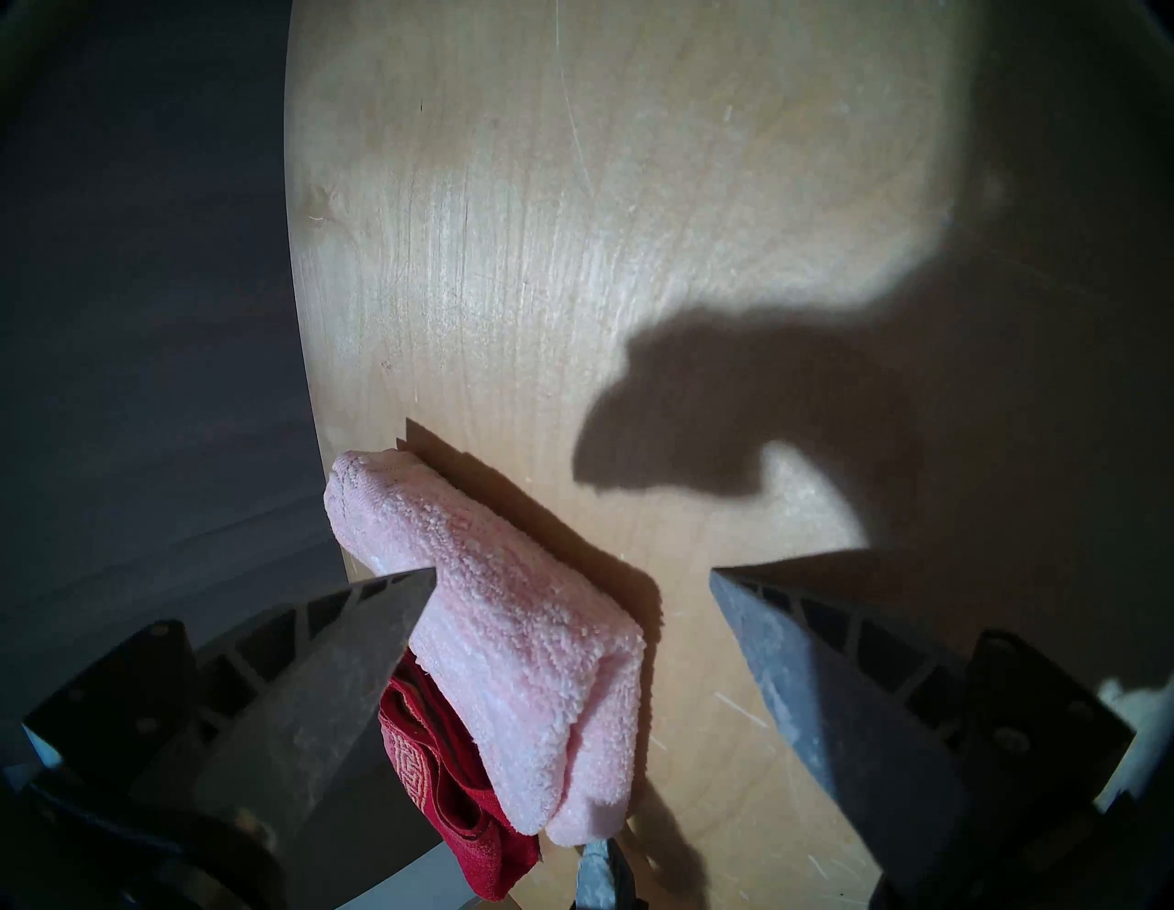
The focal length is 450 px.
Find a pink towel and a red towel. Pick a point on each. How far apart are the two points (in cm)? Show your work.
Pink towel: at (532, 655), depth ≈ 13.5 cm
Red towel: at (507, 854), depth ≈ 29.9 cm
Offset in the image plane ≈ 25.3 cm
Depth offset = 29.9 - 13.5 = 16.4 cm
Straight-line distance = √(offset in the image plane² + depth offset²) = √(25.3² + 16.4²) = 30.2 cm
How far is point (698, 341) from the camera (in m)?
0.099
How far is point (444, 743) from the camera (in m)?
0.297
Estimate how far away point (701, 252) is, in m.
0.091
